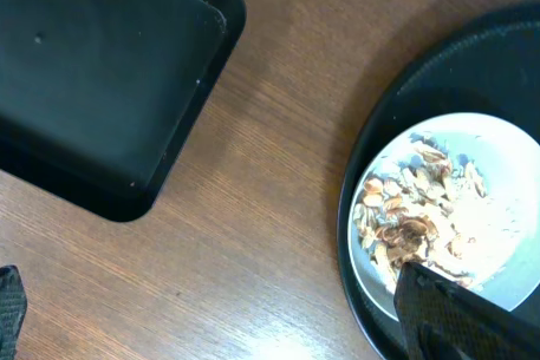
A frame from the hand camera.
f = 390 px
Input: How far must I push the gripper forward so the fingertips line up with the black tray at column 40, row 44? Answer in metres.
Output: 0.227
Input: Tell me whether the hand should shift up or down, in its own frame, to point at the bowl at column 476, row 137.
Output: down
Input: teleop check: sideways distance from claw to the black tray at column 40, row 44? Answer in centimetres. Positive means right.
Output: -13.3
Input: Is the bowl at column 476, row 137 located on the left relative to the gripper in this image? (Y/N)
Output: N.
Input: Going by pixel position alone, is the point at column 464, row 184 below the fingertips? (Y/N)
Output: N.
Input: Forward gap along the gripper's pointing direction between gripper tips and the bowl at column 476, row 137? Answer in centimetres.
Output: 22.4
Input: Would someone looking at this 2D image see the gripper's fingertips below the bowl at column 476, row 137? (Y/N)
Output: Y.
